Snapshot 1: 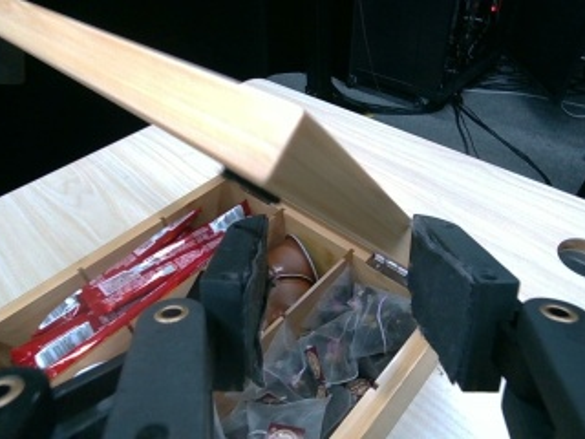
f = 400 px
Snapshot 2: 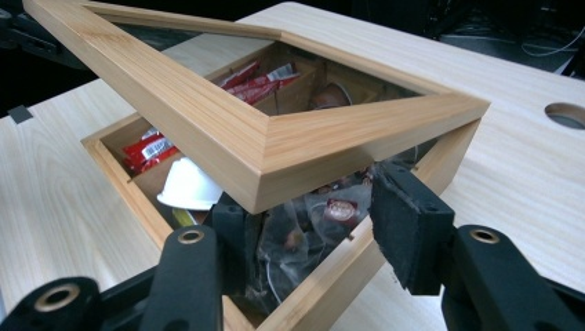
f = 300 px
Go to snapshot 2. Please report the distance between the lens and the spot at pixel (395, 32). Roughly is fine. 509 millimeters.
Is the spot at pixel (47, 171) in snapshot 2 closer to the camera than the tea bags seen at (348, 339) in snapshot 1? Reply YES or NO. NO.
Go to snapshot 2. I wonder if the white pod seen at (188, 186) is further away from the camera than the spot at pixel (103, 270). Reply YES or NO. NO.
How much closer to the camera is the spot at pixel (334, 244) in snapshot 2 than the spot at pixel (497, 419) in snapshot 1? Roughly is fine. 72 millimeters.
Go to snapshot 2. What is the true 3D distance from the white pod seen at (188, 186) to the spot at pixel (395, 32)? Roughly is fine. 461 millimeters.
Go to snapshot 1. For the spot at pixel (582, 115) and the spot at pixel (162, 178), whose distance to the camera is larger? The spot at pixel (582, 115).
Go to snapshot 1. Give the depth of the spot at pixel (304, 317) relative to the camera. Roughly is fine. 262 millimeters.
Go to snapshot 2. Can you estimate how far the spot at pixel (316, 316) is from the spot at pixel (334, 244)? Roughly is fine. 46 millimeters.
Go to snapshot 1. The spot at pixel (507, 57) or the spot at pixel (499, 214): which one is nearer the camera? The spot at pixel (499, 214).
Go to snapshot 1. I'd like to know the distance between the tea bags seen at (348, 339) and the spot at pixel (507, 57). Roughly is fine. 2159 millimeters.
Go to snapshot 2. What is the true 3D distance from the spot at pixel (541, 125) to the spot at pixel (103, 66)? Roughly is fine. 405 millimeters.
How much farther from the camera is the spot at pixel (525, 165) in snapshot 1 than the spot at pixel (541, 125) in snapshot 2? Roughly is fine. 1122 millimeters.
